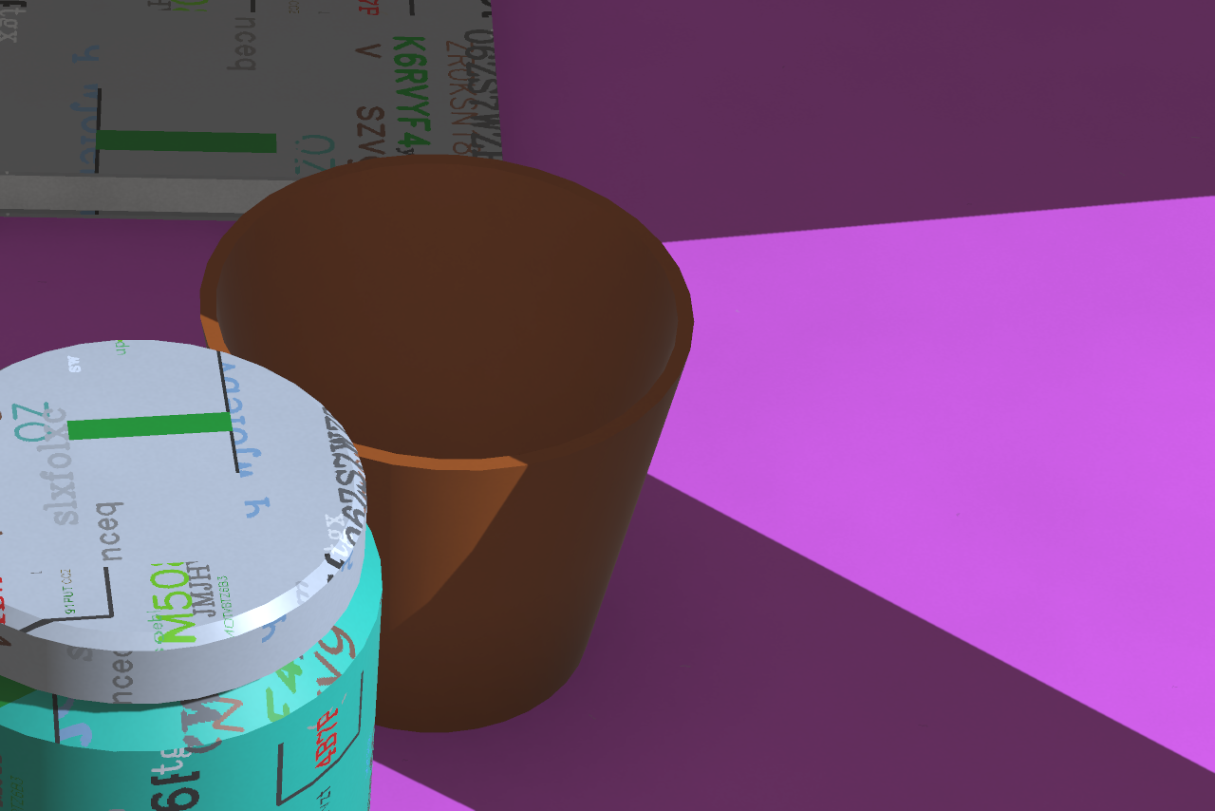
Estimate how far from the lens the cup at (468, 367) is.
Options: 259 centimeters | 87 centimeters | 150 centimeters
87 centimeters
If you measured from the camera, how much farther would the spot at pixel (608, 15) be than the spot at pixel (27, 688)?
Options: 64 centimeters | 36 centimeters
36 centimeters
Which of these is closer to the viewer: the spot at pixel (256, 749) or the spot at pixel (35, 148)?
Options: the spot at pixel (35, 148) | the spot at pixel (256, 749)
the spot at pixel (256, 749)
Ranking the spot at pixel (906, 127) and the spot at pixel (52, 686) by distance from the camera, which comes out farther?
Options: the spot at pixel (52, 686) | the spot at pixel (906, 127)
the spot at pixel (906, 127)
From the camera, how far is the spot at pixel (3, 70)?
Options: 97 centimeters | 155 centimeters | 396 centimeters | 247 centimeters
97 centimeters
